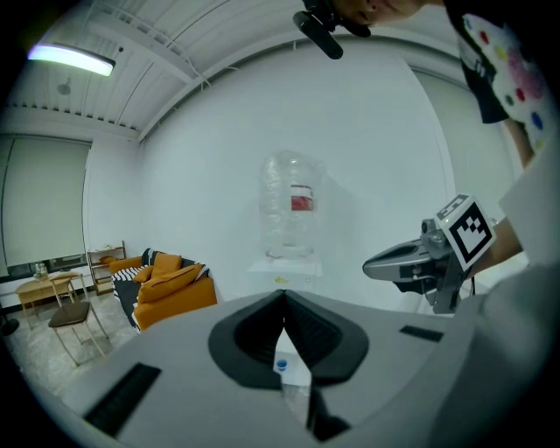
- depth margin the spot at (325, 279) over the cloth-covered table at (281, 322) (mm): Not in this picture
- the spot at (335, 265) distance from lens (mm): 720
- pixel of the dispenser: (283, 274)
